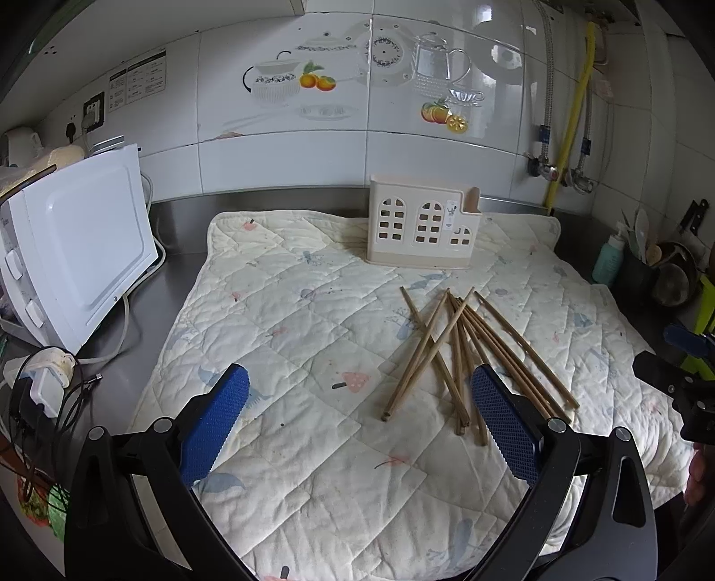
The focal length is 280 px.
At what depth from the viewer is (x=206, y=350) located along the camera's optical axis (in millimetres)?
278

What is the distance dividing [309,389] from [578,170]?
718 millimetres

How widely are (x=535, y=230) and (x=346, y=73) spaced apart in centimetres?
52.6

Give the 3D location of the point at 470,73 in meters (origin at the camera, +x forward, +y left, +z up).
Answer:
(0.383, -0.216, 0.420)

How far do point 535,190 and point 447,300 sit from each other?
408 millimetres

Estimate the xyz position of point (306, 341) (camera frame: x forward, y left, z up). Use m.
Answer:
(0.305, 0.061, -0.059)

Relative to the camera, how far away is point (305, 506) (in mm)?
154

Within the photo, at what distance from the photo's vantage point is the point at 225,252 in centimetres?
47.6

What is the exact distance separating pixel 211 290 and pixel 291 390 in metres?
0.228

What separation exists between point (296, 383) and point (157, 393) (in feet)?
0.505

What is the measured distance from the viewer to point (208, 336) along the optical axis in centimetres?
29.7

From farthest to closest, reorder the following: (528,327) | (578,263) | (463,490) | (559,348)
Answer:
(578,263)
(528,327)
(559,348)
(463,490)

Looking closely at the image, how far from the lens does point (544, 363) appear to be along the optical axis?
0.916 ft

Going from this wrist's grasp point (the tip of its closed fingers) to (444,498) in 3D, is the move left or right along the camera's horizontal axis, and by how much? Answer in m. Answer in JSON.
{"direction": "right", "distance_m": 0.066}

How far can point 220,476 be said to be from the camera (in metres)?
0.162

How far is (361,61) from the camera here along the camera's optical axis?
1.201ft

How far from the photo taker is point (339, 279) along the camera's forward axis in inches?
16.48

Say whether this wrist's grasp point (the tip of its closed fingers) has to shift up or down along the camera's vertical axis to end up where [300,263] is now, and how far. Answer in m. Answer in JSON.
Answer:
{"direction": "up", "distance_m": 0.079}

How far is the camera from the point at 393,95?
16.09 inches

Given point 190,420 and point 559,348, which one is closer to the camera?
point 190,420

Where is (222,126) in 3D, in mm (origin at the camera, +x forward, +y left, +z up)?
(403, 257, 303)

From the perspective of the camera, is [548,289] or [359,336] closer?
[359,336]

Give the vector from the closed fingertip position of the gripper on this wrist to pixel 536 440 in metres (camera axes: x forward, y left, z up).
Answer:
(-0.072, -0.051, -0.009)

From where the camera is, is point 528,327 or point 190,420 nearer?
point 190,420

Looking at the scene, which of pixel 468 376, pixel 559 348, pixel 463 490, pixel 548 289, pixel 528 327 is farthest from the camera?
pixel 548 289

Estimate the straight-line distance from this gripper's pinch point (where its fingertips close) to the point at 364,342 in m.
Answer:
0.181

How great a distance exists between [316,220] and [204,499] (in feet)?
1.499
